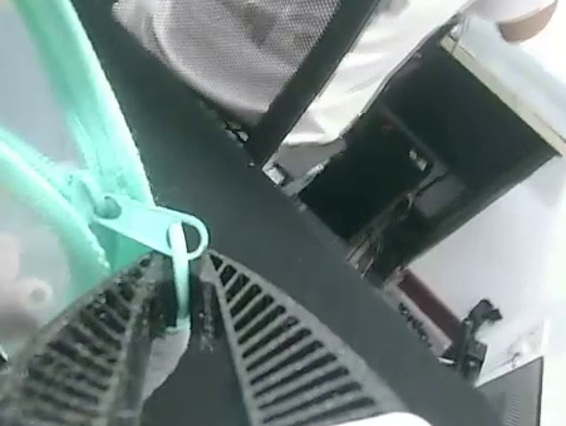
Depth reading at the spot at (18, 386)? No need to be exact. It's roughly 9 cm from the lens.
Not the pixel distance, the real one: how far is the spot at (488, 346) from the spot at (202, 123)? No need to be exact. Somewhere around 145 cm.
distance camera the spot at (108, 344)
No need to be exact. The camera is 10 cm from the spot at (108, 344).
